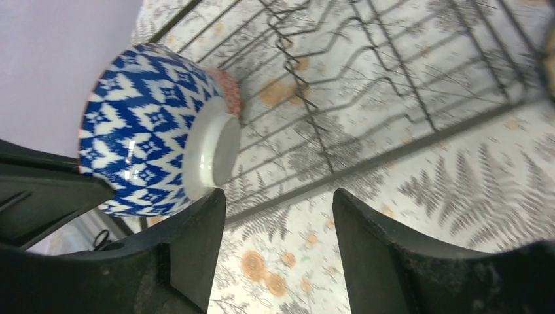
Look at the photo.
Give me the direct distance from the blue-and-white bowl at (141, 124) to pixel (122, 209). Looks like 53mm.
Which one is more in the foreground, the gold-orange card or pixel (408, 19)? I don't see the gold-orange card anywhere in the frame.
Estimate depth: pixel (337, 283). Approximately 326mm.
